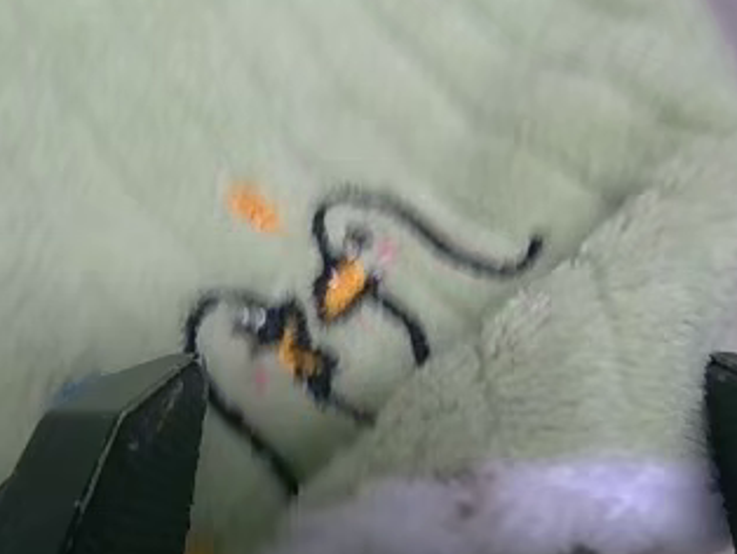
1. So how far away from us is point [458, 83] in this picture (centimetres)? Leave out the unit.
13.1
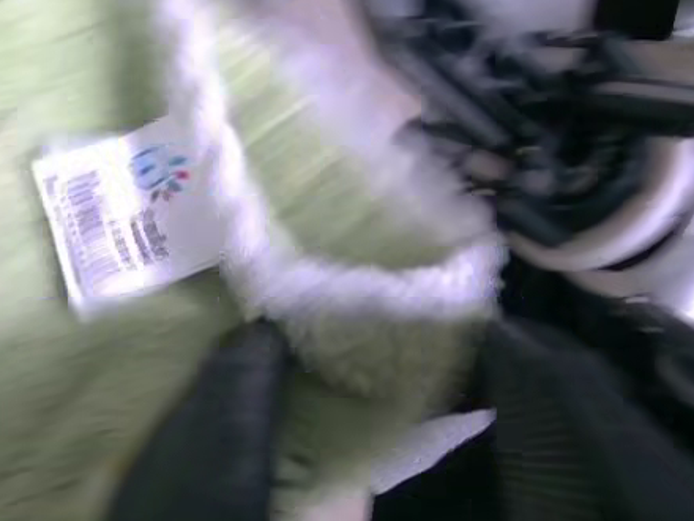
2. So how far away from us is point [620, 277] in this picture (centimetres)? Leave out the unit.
21.4
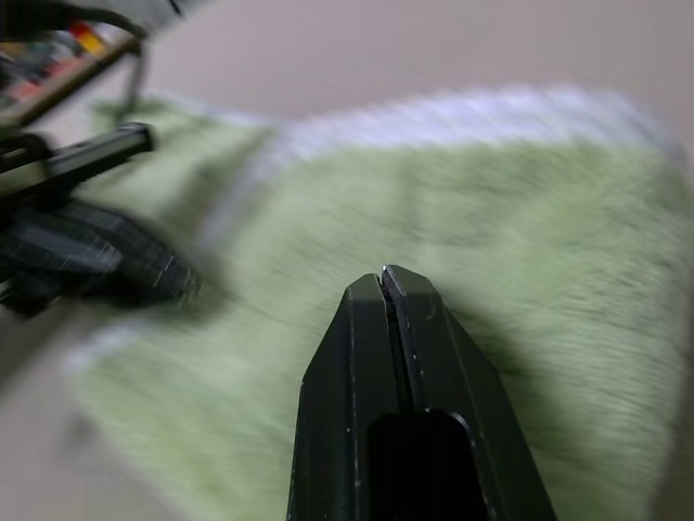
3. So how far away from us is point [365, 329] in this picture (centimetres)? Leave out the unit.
7.0
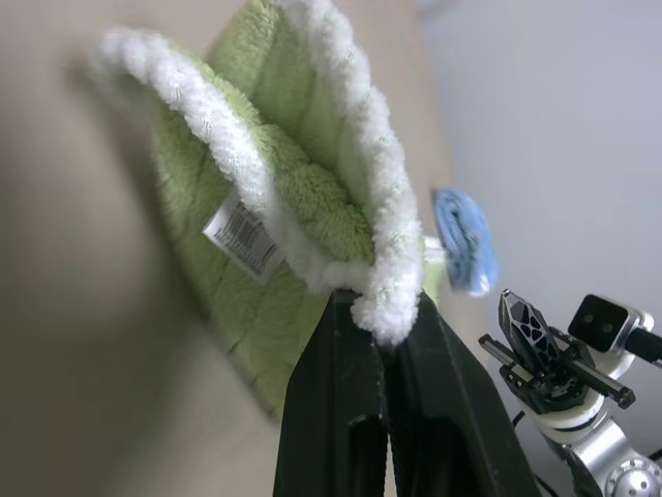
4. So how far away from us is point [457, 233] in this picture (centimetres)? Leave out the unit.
55.8
